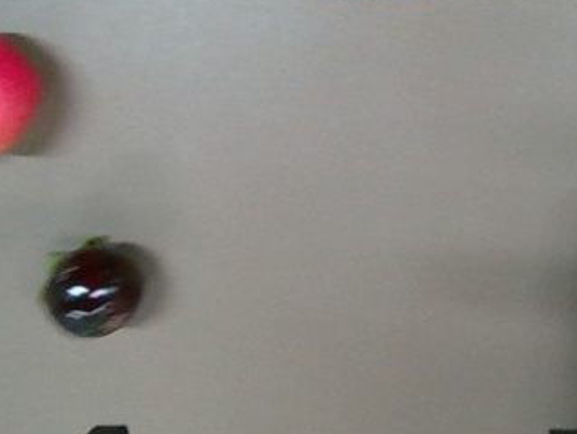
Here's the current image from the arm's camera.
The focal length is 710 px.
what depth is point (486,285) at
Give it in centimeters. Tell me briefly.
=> Point (486,285) has a depth from the camera of 46.6 cm.
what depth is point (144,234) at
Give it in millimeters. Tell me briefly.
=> Looking through the camera, point (144,234) is about 501 mm away.
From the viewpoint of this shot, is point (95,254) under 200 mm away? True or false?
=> false
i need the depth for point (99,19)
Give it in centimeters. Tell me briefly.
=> Point (99,19) lies at roughly 47.2 cm from the camera.
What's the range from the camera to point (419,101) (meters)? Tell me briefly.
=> In camera coordinates, point (419,101) has a depth of 0.447 m.
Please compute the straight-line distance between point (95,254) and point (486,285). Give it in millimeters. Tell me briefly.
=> The real-world distance between point (95,254) and point (486,285) is approximately 258 mm.
